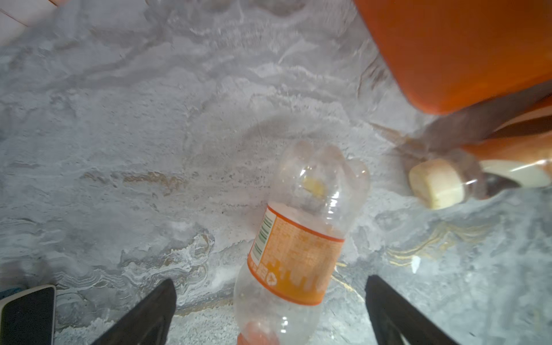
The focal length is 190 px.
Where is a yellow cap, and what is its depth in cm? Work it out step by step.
Pixel: (434, 177)
Edges: (427, 161), (445, 207)
Span in pixels = √((445 − 427)² + (207 − 161)²) = 49 px
Actual span ≈ 3.2 cm
Distance = focal length × actual span ÷ span in pixels = 190 × 3.2 ÷ 49 = 12.4 cm
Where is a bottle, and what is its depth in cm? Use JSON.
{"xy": [478, 168], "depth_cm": 11.8}
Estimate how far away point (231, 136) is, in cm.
18.2
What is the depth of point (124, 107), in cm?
20.2
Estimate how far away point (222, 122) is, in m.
0.184
